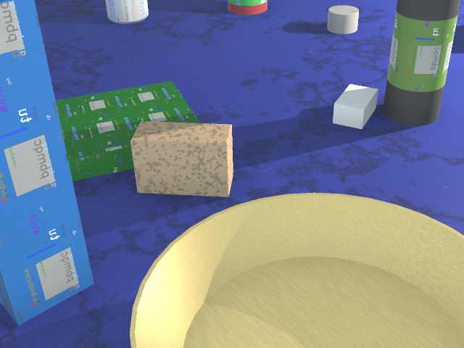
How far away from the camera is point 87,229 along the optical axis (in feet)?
1.606

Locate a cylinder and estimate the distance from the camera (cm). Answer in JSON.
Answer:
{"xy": [343, 19], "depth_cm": 85.4}

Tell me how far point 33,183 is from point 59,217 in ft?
0.112

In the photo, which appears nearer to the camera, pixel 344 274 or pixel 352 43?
pixel 344 274

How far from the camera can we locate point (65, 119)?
605mm

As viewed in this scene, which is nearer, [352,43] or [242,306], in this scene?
[242,306]

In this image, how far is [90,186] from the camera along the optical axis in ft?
1.782

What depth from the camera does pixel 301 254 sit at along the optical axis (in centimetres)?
44.8

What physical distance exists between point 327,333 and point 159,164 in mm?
212

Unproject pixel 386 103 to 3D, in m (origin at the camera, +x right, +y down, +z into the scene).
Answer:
(0.170, -0.078, 0.640)

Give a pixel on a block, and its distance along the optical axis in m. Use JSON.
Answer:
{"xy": [355, 106], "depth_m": 0.615}

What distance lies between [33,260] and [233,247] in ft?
0.460

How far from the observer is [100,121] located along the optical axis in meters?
0.599

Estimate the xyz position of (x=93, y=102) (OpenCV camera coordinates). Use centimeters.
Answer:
(-15.2, -7.8, 63.7)

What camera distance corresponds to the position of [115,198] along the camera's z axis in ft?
1.727

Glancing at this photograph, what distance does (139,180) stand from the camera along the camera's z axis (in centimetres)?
52.4

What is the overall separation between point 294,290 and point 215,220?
0.249 feet

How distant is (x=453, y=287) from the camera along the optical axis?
0.398 metres

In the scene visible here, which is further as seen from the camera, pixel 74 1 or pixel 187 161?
pixel 74 1
